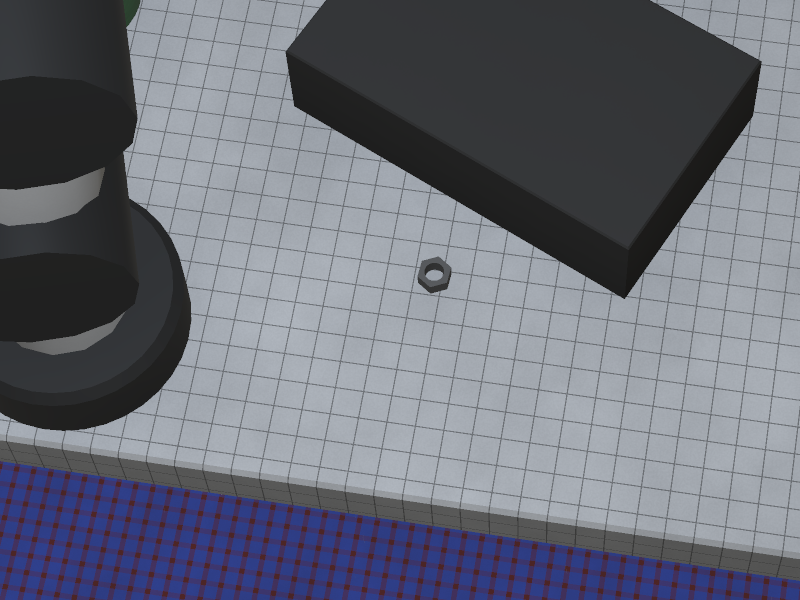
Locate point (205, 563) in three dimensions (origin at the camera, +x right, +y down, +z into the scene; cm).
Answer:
(-14.9, 20.1, 203.4)

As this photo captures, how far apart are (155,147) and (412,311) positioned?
0.138 meters

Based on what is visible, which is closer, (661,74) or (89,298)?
(89,298)

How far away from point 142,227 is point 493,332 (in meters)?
0.153

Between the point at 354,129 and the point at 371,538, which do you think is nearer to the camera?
the point at 354,129

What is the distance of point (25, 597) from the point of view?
79.85 inches

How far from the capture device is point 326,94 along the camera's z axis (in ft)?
3.713

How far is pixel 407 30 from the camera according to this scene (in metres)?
1.122

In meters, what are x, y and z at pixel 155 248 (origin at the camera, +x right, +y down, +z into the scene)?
(-0.101, -0.021, 1.100)

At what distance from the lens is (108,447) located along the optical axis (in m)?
1.102

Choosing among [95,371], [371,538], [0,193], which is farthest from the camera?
[371,538]

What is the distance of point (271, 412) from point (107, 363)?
0.073m

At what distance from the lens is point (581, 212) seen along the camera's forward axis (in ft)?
3.552

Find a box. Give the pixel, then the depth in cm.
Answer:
(536,112), 110.3 cm

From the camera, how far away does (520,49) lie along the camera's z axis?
111.6 centimetres

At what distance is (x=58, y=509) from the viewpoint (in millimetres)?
2057

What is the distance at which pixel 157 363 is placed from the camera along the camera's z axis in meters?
1.088

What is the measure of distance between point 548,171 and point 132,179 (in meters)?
0.187
